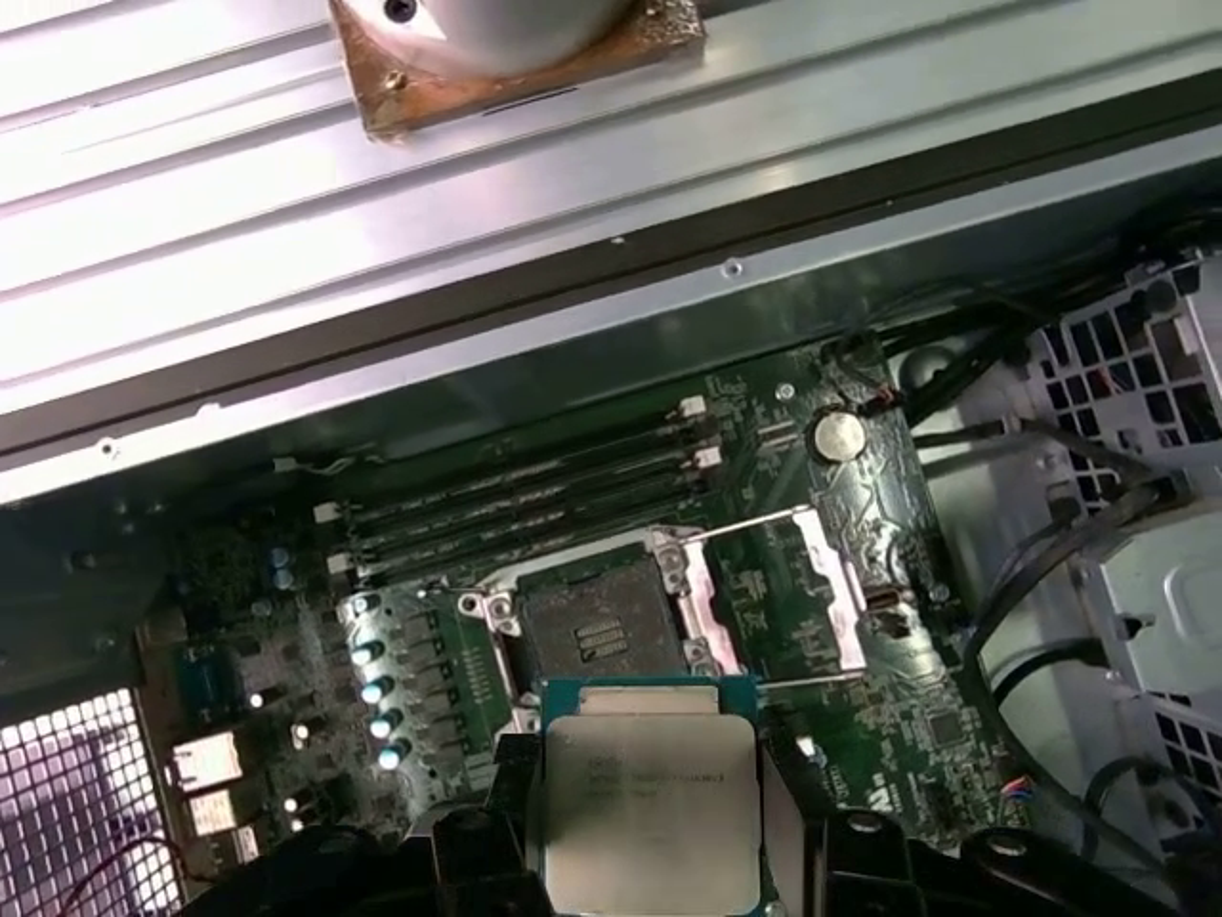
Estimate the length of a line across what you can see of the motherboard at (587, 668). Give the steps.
Real size ≈ 28.3 cm
Edges: (262, 748), (952, 579)
Apparent size = √((952 - 262)² + (748 - 579)²) = 710 px
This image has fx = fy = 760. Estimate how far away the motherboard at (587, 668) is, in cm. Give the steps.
Distance from the camera = focal length · real size / apparent size = 760 · 28.3 / 710 = 30.3 cm
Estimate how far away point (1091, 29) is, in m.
0.33
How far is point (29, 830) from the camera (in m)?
0.29
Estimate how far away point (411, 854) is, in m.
0.11
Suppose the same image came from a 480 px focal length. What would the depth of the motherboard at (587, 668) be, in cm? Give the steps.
Distance from the camera = focal length · real size / apparent size = 480 · 28.3 / 710 = 19.1 cm
